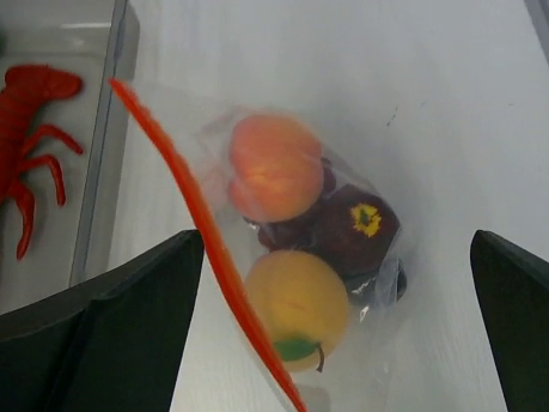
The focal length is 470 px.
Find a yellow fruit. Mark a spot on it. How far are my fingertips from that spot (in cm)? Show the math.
Where the fingertips would meet: at (335, 243), depth ≈ 14.9 cm
Yellow fruit: at (297, 296), depth ≈ 30.4 cm
Forward = object depth - fingertip depth = 30.4 - 14.9 = 15.5 cm
Right of the fingertips ≈ -2.7 cm
Down from the fingertips ≈ 5.5 cm
Total distance = sqrt(forward^2 + right^2 + down^2) = sqrt(15.5^2 + (-2.7)^2 + 5.5^2) = 16.7 cm
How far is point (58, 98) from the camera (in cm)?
47.5
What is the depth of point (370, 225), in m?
0.33
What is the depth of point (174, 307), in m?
0.13
